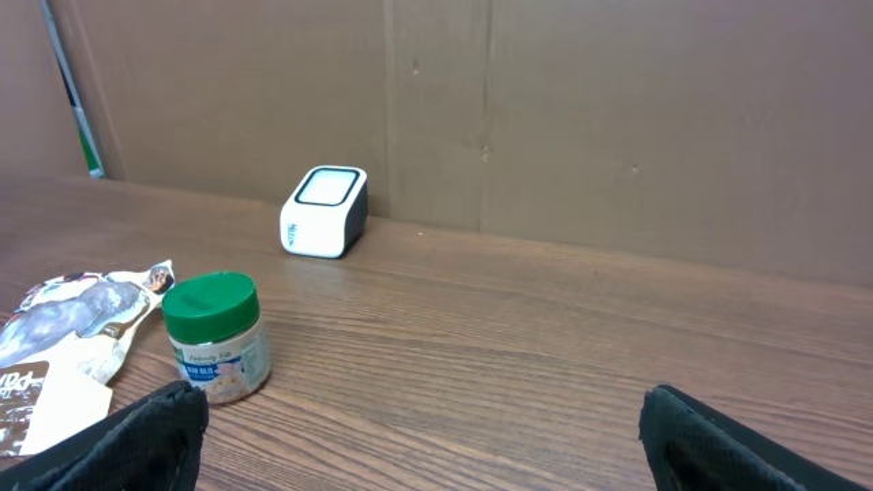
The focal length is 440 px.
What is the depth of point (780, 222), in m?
0.517
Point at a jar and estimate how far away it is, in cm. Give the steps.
Location: (216, 328)
Edges: (202, 275), (235, 399)
Apparent span = sqrt((235 - 202)^2 + (399 - 275)^2) = 128 px
Physical span: about 9.9 cm
Depth = focal length * physical span / apparent span = 440 * 9.9 / 128 = 34.0 cm
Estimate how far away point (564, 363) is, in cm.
38.9
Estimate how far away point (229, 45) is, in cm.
70.2
